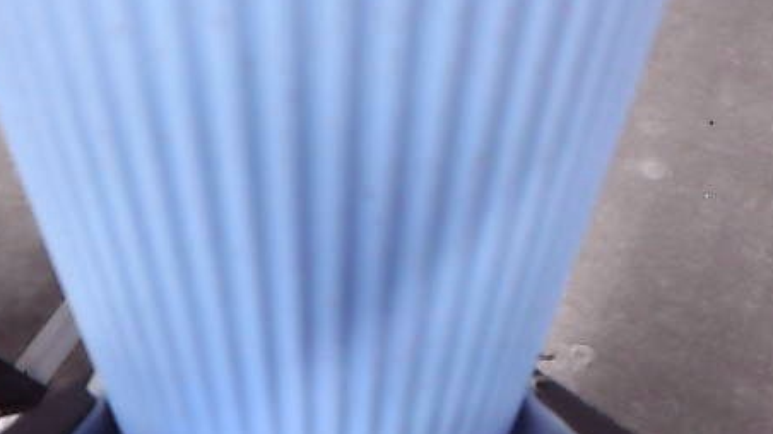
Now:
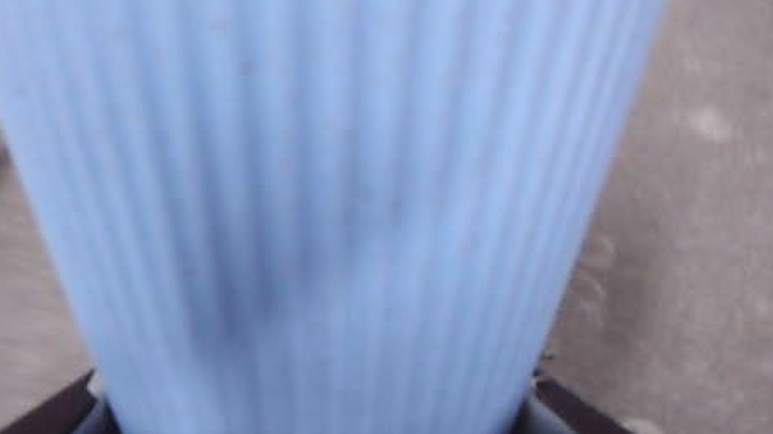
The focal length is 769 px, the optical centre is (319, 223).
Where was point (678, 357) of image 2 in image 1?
[608, 312]
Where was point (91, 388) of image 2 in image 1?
on the gripper
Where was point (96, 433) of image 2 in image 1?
on the gripper
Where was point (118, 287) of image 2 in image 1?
moved
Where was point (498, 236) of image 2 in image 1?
moved
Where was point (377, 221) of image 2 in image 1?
moved
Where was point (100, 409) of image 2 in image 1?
on the gripper
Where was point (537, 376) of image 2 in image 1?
on the gripper
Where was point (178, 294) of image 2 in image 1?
moved
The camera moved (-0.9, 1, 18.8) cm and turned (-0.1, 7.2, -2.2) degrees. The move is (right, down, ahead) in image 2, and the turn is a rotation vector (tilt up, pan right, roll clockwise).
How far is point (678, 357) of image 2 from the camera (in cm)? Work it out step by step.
Match in image 1: (608, 312)
Lens distortion: small
Corrected for the turn = (608, 312) rotated by (0.1, -7.2, 2.2) degrees = (499, 316)
Shift in x = 499 - 678 = -179 px
Pixels from centre = 499 - 319 = 180 px
Depth = (focal length × move right - pixels from centre × move ahead) / shift = (769 × (-0.9) - 180 × 18.8) / (-179) = (-692.1 - 3384) / (-179) = -4076.1 / (-179) = 22.8 cm
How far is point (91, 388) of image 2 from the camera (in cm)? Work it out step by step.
Match in image 1: it moves with the camera, so can't triangulate
Depth ≈ 11.1 cm
